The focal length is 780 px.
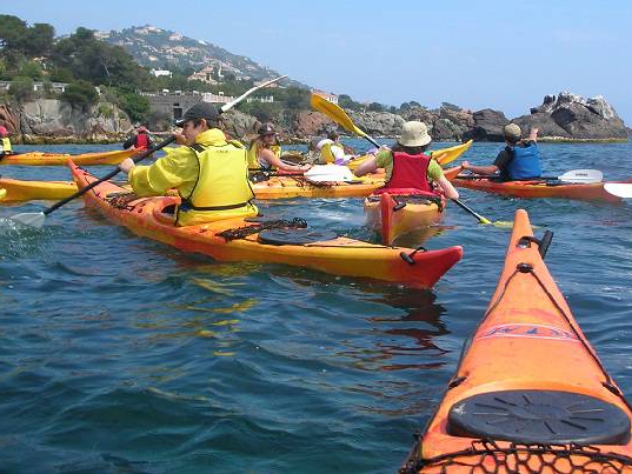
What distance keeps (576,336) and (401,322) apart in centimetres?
197

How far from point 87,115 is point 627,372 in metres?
60.5

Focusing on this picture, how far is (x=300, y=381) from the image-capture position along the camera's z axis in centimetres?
420

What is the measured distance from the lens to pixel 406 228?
817cm

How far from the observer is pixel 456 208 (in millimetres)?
12204

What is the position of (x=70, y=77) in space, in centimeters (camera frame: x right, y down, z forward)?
(-2279, -1484, 7259)

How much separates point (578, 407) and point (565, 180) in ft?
36.0

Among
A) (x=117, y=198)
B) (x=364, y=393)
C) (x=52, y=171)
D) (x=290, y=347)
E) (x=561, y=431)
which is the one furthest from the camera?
(x=52, y=171)

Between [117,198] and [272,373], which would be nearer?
[272,373]

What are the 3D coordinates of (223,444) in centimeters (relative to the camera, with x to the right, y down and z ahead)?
(-41, 91, 344)

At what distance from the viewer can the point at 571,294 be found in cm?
627

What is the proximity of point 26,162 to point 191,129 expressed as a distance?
45.5 feet

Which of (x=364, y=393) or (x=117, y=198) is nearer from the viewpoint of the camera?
(x=364, y=393)

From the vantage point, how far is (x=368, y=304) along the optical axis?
5741 mm

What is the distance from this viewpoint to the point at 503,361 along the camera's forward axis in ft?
10.2

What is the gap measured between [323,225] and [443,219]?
6.06ft

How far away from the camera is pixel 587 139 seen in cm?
7494

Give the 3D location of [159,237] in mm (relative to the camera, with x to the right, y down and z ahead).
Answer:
(-1606, 0, 8024)

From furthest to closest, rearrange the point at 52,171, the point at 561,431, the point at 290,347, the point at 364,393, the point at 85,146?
the point at 85,146
the point at 52,171
the point at 290,347
the point at 364,393
the point at 561,431

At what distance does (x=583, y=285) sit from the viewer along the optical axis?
668 cm

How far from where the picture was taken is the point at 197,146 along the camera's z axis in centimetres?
704

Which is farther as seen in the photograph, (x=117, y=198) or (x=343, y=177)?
(x=343, y=177)

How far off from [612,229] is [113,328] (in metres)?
7.05
